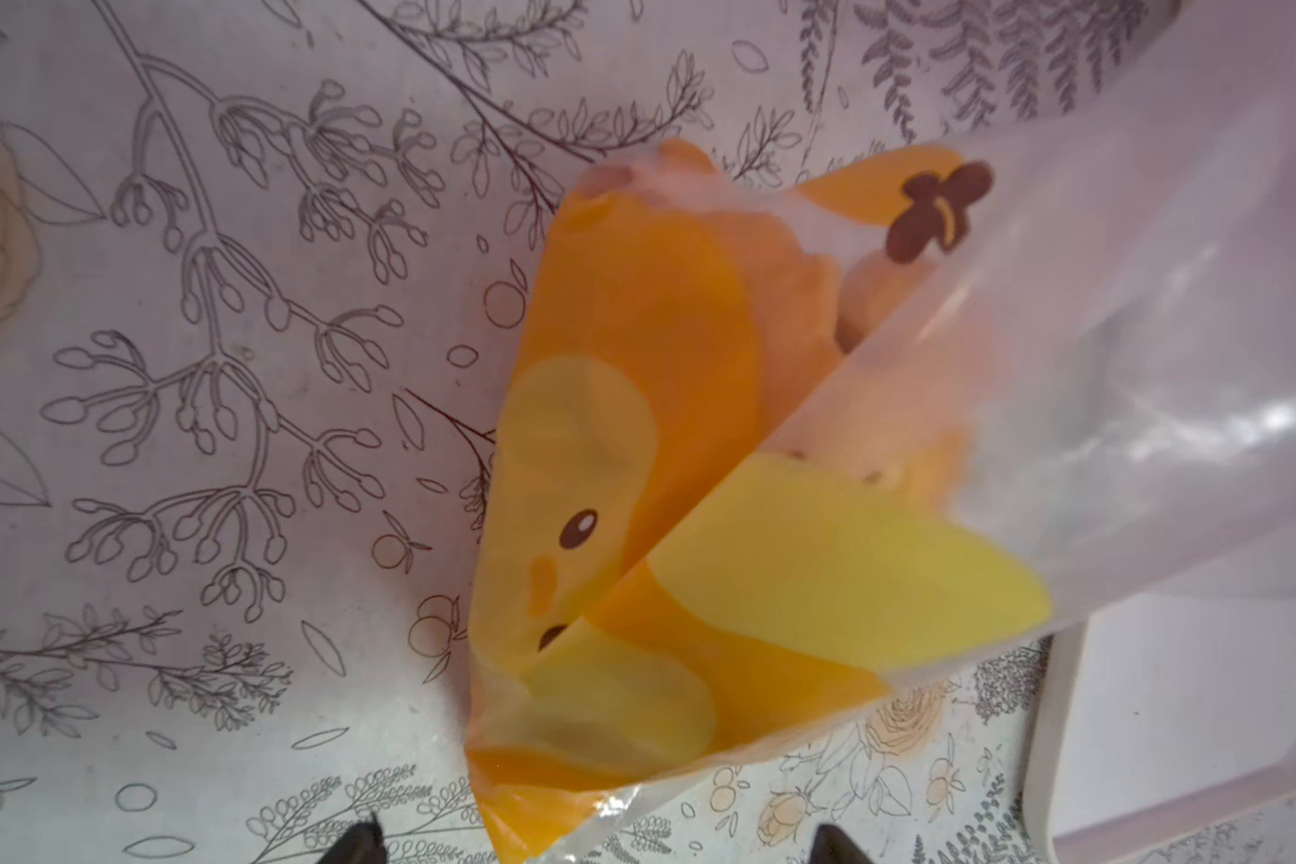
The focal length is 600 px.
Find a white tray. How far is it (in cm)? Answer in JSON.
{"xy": [1194, 693], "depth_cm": 27.5}
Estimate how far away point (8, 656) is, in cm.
10.4
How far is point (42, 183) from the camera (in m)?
0.096
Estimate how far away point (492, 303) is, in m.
0.127
